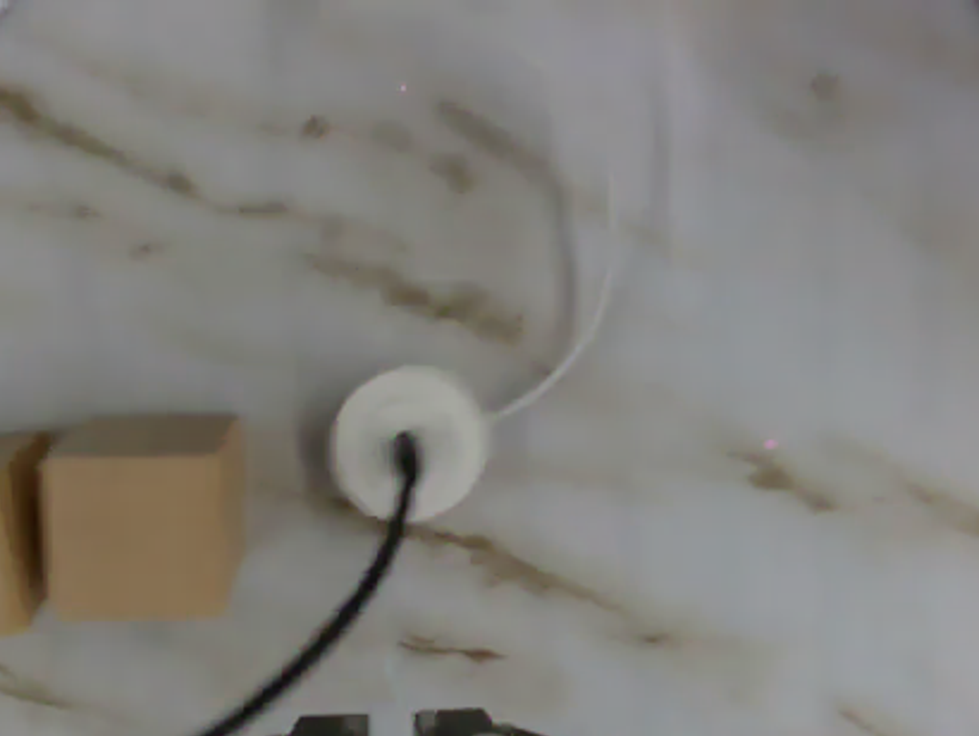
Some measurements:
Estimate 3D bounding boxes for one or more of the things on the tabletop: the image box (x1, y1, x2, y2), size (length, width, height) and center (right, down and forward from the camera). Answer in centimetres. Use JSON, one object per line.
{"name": "brown cardboard box", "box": [41, 416, 244, 619], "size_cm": [6.7, 6.5, 5.7], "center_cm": [-12.4, 5.1, 39.2]}

